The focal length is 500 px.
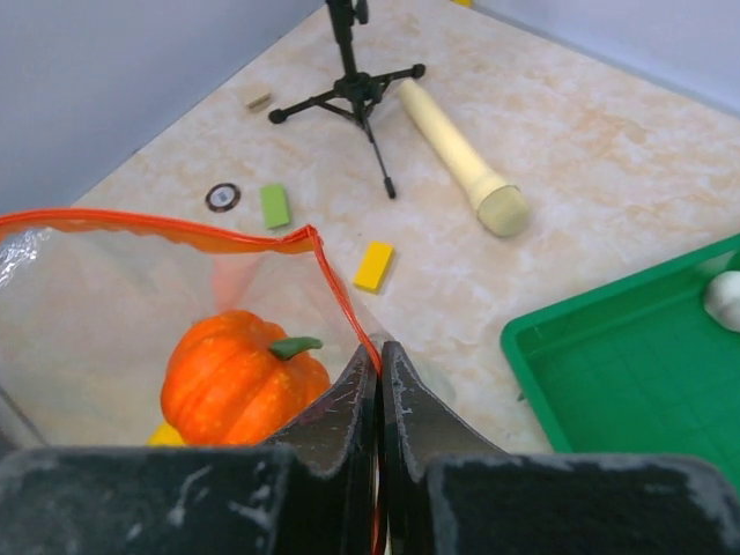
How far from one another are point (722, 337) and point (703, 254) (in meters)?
0.082

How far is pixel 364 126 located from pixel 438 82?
0.132 m

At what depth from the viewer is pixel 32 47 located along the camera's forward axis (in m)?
0.541

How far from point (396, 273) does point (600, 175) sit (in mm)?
242

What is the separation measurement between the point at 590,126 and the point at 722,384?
11.90 inches

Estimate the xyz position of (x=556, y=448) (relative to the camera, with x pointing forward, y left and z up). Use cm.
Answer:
(34.0, -13.0, -11.9)

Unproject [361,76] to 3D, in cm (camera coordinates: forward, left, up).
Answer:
(53.1, 0.9, 21.2)

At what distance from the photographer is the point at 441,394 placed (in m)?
0.430

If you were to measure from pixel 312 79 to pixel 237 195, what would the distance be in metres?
0.194

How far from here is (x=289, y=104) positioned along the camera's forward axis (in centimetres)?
62.5

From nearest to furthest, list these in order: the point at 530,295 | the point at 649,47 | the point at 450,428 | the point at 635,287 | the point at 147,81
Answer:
the point at 450,428 < the point at 635,287 < the point at 530,295 < the point at 649,47 < the point at 147,81

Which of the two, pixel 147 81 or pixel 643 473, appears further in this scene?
pixel 147 81

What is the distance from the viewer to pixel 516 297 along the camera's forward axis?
0.463 meters

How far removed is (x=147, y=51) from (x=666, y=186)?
24.62 inches

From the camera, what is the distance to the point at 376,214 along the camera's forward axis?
0.530m

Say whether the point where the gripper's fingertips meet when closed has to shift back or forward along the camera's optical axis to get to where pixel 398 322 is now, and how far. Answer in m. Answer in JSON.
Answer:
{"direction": "forward", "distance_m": 0.319}

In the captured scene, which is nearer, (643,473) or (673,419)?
(643,473)

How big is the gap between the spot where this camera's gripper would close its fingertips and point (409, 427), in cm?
6.7

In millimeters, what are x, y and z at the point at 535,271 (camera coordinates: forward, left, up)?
(473, -160, 6)

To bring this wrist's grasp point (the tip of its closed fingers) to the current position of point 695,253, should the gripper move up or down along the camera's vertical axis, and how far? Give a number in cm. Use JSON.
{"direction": "up", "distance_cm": 4.1}

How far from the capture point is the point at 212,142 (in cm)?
61.3

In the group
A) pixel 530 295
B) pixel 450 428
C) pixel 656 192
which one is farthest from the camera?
pixel 656 192

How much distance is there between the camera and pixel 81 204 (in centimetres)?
59.5

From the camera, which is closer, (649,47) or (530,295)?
(530,295)

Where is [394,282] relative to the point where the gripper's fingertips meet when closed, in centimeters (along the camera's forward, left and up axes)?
(34.0, -2.1, 1.6)

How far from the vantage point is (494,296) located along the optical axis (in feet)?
1.531

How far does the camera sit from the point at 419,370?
0.443m
